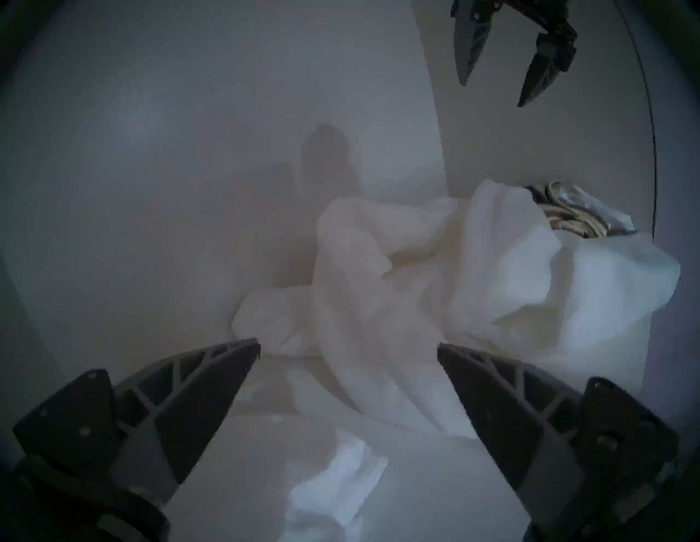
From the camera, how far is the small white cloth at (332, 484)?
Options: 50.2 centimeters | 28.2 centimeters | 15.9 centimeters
15.9 centimeters
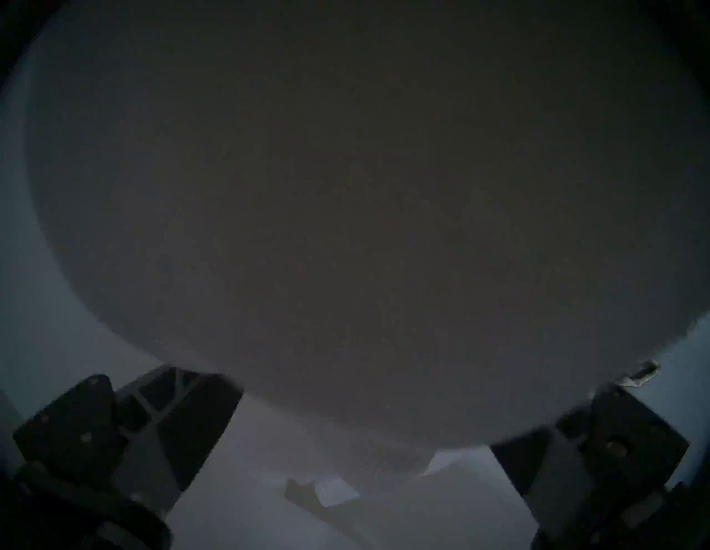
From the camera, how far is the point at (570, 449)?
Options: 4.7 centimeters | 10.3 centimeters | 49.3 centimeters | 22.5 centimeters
4.7 centimeters
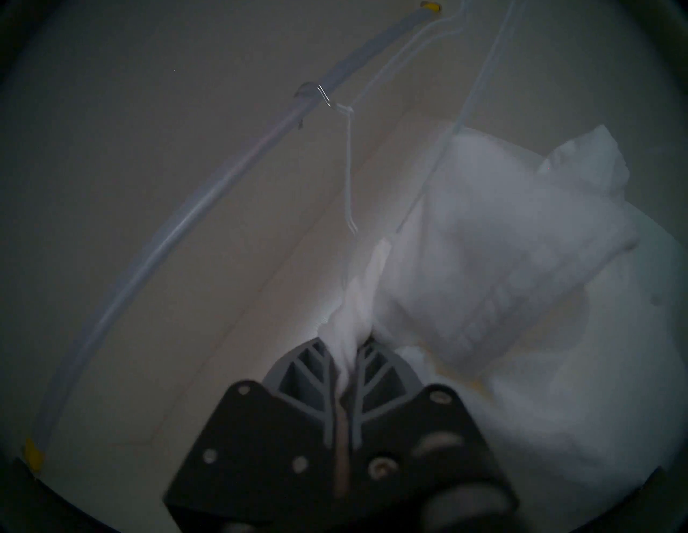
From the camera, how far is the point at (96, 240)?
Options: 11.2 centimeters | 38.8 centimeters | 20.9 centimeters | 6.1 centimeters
20.9 centimeters
